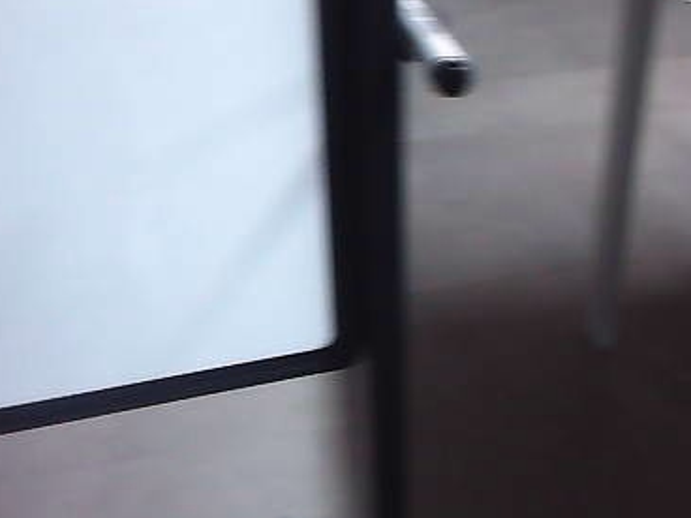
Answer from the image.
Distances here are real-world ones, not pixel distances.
The point at [504, 98] and the point at [648, 449] are 121.9 centimeters apart.
The point at [654, 222] and the point at [588, 17] are 124.3 centimeters apart.
The point at [192, 94] and the point at [250, 267] are 9.1 centimeters apart.
In camera coordinates, the point at [654, 222] has a depth of 165.4 centimeters.
Measured from the camera, the point at [504, 98] sits behind the point at [192, 94] by 183.0 centimeters.
Comparing how far the point at [566, 457] and the point at [250, 267] are from the camera, the farther is the point at [566, 457].
Relative to the camera, the point at [588, 17] sits at a depth of 266.5 centimeters.
Looking through the camera, the point at [648, 449] is about 118.5 centimeters away.
